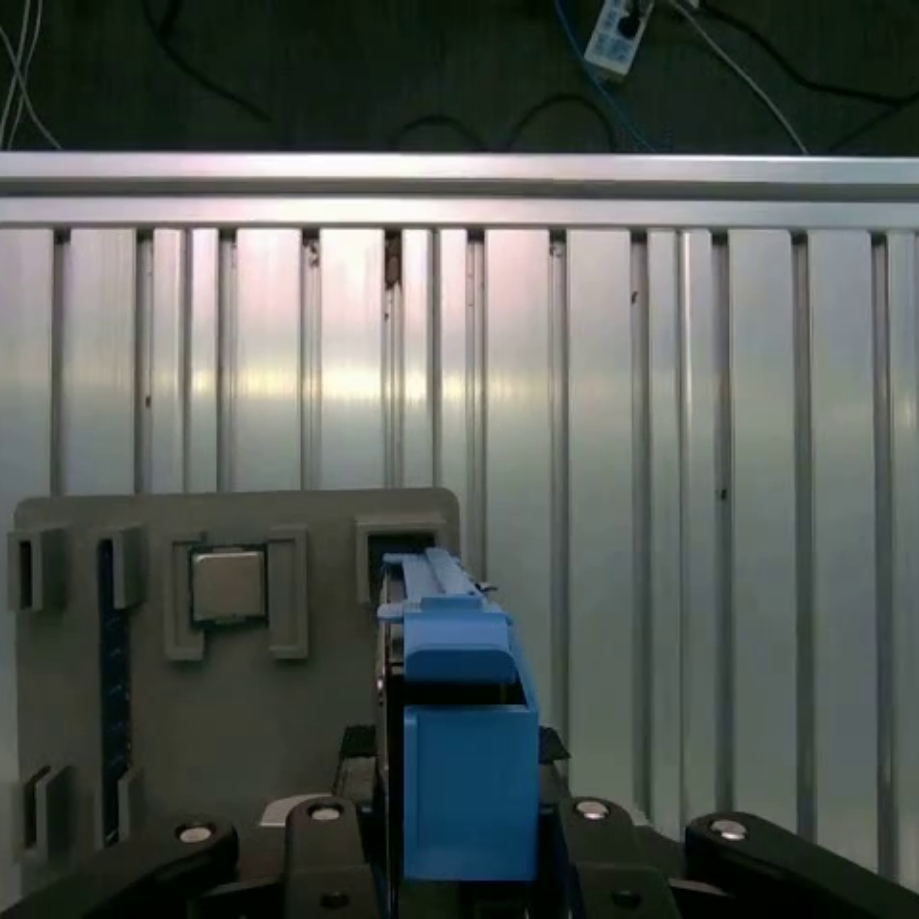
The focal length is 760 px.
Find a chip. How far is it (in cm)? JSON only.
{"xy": [226, 584], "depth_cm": 34.4}
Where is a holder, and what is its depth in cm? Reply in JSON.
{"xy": [286, 766], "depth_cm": 35.2}
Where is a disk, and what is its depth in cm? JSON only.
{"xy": [458, 747], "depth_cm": 11.8}
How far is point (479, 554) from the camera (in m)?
0.364
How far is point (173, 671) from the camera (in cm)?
35.2
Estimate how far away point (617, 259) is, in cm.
37.0
